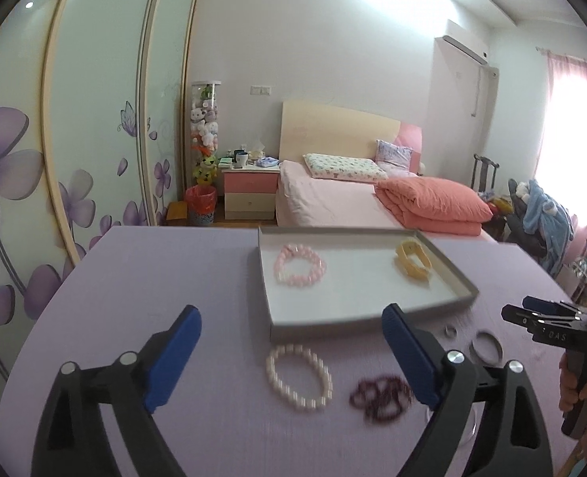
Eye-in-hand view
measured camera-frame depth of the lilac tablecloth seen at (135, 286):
29 cm
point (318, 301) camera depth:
31 cm
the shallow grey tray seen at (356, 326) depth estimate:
25 cm
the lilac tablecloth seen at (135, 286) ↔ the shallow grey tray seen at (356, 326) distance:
30 cm
